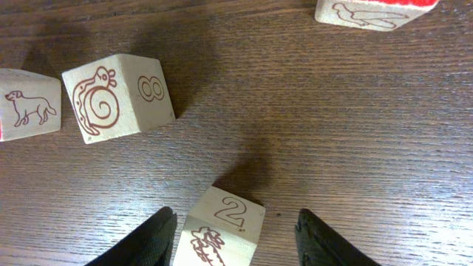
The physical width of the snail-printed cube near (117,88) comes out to 1.6 inches.
